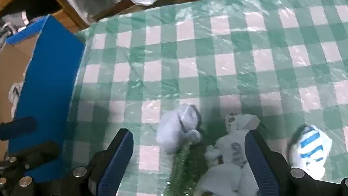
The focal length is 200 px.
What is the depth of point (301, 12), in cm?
29.0
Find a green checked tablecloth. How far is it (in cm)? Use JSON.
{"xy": [262, 41], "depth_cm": 29.7}
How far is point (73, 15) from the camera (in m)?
0.81
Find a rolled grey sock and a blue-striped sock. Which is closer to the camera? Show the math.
Rolled grey sock: at (179, 129), depth ≈ 22.9 cm
Blue-striped sock: at (310, 151), depth ≈ 17.9 cm
Comparison: 17.9 < 22.9
Closer to the camera: blue-striped sock
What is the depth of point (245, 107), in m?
0.27
